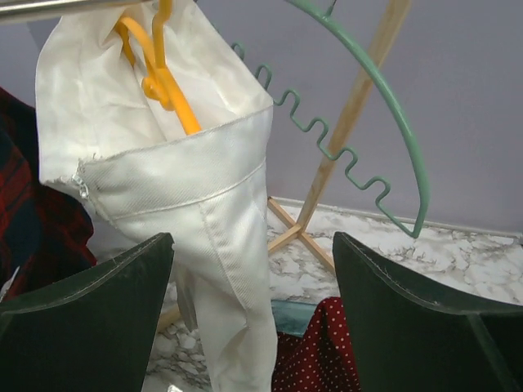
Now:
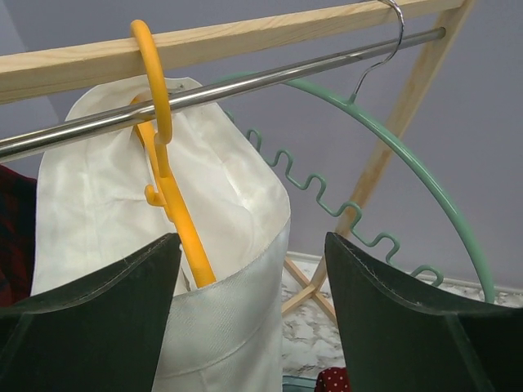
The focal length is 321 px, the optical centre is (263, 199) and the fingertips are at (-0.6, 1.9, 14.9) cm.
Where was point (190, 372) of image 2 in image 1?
[191, 204]
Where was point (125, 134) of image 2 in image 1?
[116, 48]
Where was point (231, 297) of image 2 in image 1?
[223, 144]
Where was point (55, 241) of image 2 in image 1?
[56, 133]
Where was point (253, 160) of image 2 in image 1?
[240, 71]
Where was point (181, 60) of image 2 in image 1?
out of view
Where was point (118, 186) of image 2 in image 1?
[112, 93]
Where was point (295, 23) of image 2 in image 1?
out of view
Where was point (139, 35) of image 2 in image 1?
out of view
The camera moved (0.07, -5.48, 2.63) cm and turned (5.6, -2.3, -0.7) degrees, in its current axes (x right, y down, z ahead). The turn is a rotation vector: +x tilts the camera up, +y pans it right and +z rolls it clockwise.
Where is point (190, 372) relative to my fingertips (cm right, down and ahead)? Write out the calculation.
In image 1: (191, 204)
Lens distortion: small
With the camera's turn undone = (191, 204) rotated by (-5.6, 2.3, 0.7) degrees = (204, 235)
Parallax in y = 235 − 372 = -137 px
Pixels from centre = 235 − 199 = 36 px
Depth = (focal length × move down − pixels from centre × move ahead) ÷ parallax = (321 × (-5.48) − 36 × 2.63) ÷ (-137) = (-1759.08 − 94.68) ÷ (-137) = -1853.76 ÷ (-137) = 13.5 cm
Right of the camera = (x − centre x) × depth ÷ focal length = (190 − 263) × 13.5 ÷ 321 = -3.1 cm
Down from the camera = (y − centre y) × depth ÷ focal length = (372 − 199) × 13.5 ÷ 321 = 7.3 cm
From the fingertips = (right, down, depth) − fingertips = (-3.1, 7.3, 13.5) − (-0.6, 1.9, 14.9) = (-2.5, 5.4, -1.4) cm
Would the fingertips close on that exact spot? no
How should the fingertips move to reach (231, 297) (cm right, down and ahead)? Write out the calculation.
In image 1: (223, 144)
Lens distortion: small
With the camera's turn undone = (223, 144) rotated by (-5.6, 2.3, 0.7) degrees = (237, 176)
Parallax in y = 176 − 297 = -121 px
Pixels from centre = 176 − 199 = -23 px
Depth = (focal length × move down − pixels from centre × move ahead) ÷ parallax = (321 × (-5.48) − (-23) × 2.63) ÷ (-121) = (-1759.08 − (-60.49)) ÷ (-121) = -1698.59 ÷ (-121) = 14.0 cm
Right of the camera = (x − centre x) × depth ÷ focal length = (231 − 263) × 14.0 ÷ 321 = -1.4 cm
Down from the camera = (y − centre y) × depth ÷ focal length = (297 − 199) × 14.0 ÷ 321 = 4.3 cm
From the fingertips = (right, down, depth) − fingertips = (-1.4, 4.3, 14.0) − (-0.6, 1.9, 14.9) = (-0.8, 2.4, -0.9) cm
Would the fingertips close on that exact spot? yes
